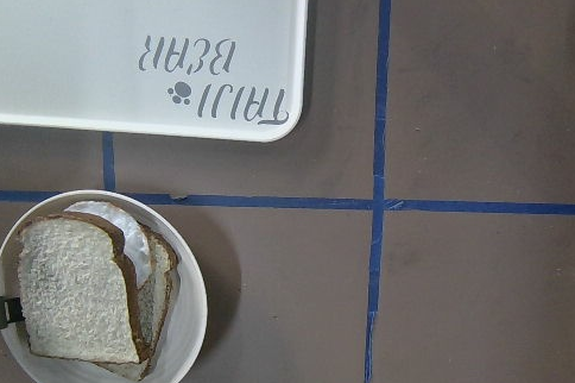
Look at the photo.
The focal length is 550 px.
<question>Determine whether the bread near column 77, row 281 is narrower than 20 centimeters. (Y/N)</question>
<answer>Y.</answer>
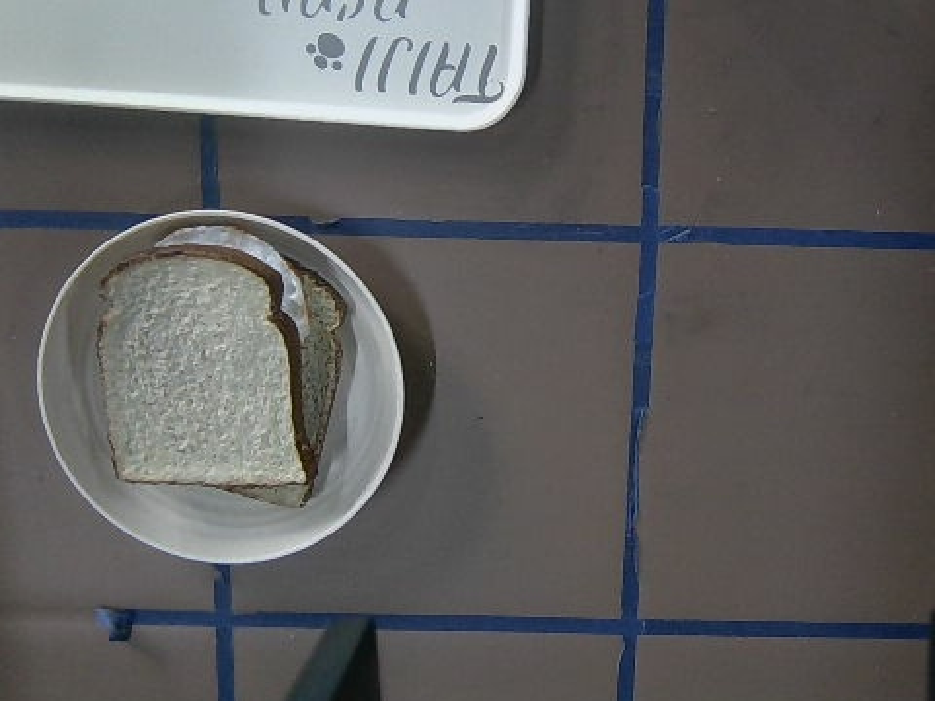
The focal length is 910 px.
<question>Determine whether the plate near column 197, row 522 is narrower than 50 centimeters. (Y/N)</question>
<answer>Y.</answer>
